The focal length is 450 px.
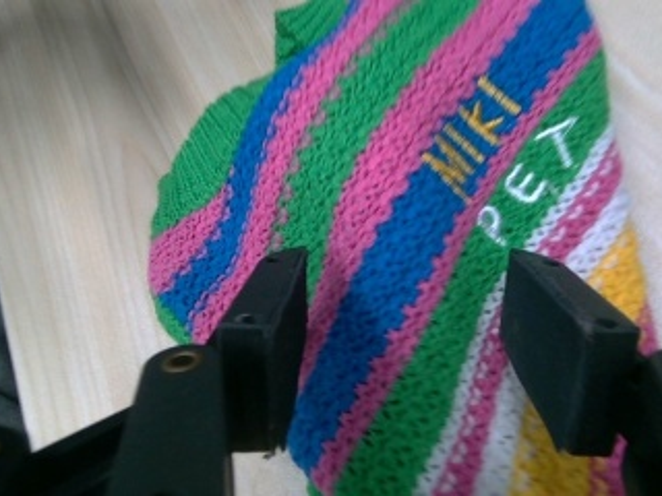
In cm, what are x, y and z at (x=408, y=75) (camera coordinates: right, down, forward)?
(2.4, -5.2, 13.5)

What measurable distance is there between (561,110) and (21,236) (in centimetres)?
20.2

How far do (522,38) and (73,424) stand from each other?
189 mm

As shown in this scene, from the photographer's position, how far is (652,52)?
0.132 metres

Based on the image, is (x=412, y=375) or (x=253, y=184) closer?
(x=412, y=375)

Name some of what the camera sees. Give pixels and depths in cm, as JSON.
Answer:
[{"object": "garment", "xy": [462, 156], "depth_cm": 12.7}, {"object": "knit", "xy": [400, 311], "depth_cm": 10.0}]

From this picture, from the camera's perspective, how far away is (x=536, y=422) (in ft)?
0.292

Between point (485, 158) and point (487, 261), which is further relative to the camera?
point (485, 158)

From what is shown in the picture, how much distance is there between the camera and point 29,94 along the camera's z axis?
21.5 cm

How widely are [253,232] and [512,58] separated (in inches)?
3.63

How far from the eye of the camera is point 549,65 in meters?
0.128

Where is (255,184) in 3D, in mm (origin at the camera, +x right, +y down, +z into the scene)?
(-22, -19, 136)

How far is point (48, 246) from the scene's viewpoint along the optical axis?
0.181 m

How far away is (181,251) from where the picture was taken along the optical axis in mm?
137

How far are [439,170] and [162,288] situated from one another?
87mm

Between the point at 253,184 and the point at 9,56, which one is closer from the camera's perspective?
the point at 253,184

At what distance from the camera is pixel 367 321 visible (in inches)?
3.99

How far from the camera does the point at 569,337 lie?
68mm
